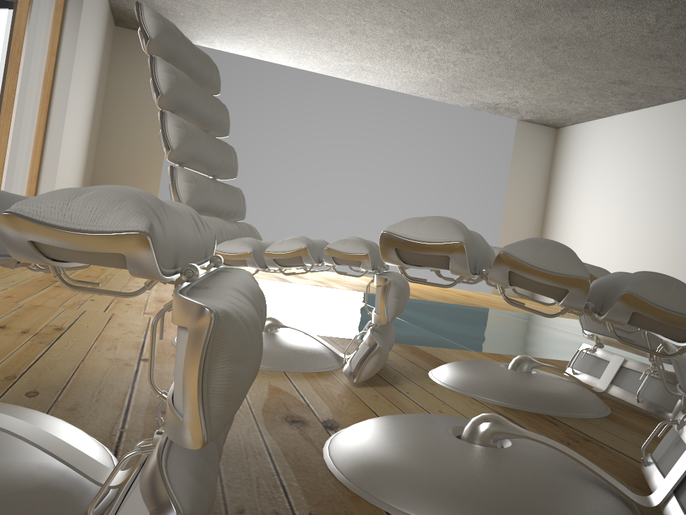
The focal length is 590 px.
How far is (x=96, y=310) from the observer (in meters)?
2.17

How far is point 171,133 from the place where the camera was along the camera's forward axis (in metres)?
1.66

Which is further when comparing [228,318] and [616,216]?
[616,216]

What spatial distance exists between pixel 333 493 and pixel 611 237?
7.02 meters

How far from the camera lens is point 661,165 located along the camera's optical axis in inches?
257

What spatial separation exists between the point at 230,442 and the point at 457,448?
39 cm

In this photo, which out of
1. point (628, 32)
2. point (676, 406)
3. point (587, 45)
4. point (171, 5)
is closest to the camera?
point (676, 406)

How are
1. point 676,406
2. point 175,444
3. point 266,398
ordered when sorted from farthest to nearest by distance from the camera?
1. point 676,406
2. point 266,398
3. point 175,444

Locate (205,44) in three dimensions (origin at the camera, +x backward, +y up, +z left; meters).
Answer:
(-6.97, 2.29, 1.62)

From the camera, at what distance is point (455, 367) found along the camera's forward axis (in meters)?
1.86

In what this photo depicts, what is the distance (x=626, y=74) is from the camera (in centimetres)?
588

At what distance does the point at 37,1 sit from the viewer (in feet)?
13.1

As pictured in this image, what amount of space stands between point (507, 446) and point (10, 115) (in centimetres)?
376

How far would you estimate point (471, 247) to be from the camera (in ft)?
2.93

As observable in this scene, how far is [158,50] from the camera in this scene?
1744 mm

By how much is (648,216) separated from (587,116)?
166cm

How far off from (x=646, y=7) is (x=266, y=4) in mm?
3174

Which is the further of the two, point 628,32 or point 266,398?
point 628,32

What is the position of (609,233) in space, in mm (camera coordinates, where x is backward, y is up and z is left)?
(-7150, 80, -3206)

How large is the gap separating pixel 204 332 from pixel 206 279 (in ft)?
0.86

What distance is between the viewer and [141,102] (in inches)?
271

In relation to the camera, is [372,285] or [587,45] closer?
[587,45]

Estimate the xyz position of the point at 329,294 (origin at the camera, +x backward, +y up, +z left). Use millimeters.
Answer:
(-4313, -395, 95)
